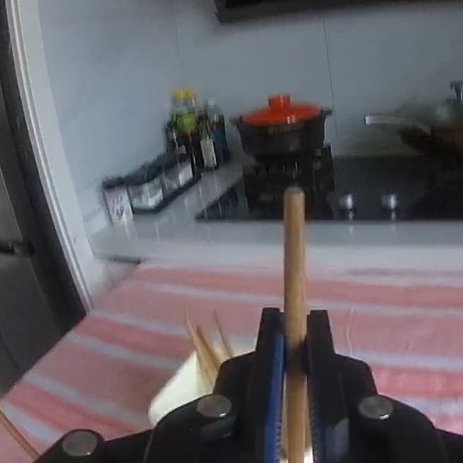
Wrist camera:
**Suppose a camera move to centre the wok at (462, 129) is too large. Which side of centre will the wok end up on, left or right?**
Left

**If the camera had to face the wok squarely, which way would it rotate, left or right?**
Right

